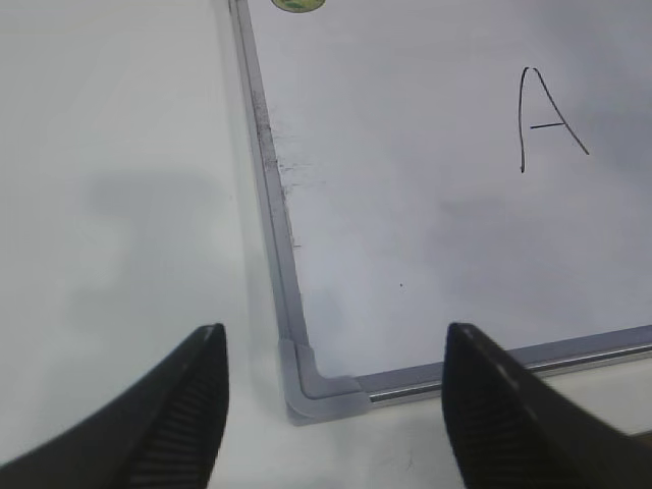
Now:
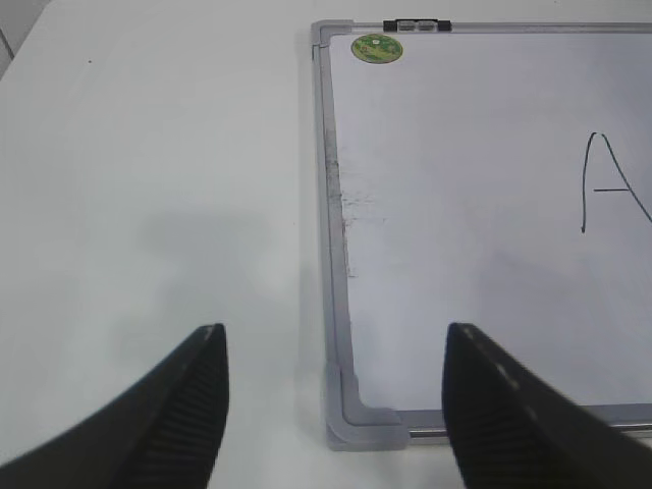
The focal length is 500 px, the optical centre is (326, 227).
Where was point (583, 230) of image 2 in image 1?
[522, 170]
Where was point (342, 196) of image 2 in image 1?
[278, 162]
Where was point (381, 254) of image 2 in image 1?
[325, 218]
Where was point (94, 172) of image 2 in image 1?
[0, 164]
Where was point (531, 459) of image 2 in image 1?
on the gripper
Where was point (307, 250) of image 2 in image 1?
[247, 223]
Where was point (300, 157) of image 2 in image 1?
[228, 123]
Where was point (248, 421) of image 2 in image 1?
hidden
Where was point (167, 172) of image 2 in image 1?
[83, 155]
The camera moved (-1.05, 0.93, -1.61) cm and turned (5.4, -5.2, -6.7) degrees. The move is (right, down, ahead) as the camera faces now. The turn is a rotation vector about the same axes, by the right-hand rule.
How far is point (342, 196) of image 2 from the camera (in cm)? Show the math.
Match in image 1: (278, 162)
Lens distortion: small
Without the rotation = (278, 162) rotated by (-5.4, 5.2, 6.7) degrees = (329, 207)
Disparity in x = 329 - 342 = -13 px
Pixels from centre = 329 - 326 = 3 px
Depth = (focal length * move right - pixels from centre * move ahead) / disparity = (500 * (-1.05) - 3 * (-1.61)) / (-13) = (-525 - (-4.83)) / (-13) = -520.17 / (-13) = 40.0 cm
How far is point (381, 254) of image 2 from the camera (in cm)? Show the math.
Match in image 1: (325, 218)
Lens distortion: small
Without the rotation = (325, 218) rotated by (-5.4, 5.2, 6.7) degrees = (369, 268)
Disparity in y = 268 - 254 = 14 px
Pixels from centre = 268 - 227 = 41 px
Depth = (focal length * move down - pixels from centre * move ahead) / disparity = (500 * 0.93 - 41 * (-1.61)) / 14 = (465 - (-66.01)) / 14 = 531.01 / 14 = 37.9 cm
